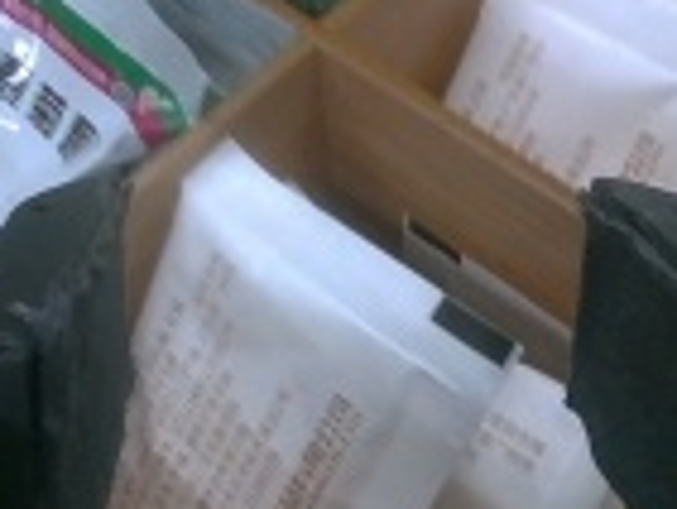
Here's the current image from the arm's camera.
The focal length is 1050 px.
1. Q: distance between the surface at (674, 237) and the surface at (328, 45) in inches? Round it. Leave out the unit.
3
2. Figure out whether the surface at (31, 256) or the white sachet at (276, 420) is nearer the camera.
surface at (31, 256)
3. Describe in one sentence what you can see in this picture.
White packets with brownish printed text sit in a brown divided container, with another colourful packet at the upper left and dark gripper fingers at both sides.
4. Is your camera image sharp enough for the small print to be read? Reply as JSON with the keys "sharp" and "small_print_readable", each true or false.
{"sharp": false, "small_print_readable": false}
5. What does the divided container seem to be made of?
Wood, by the look of it
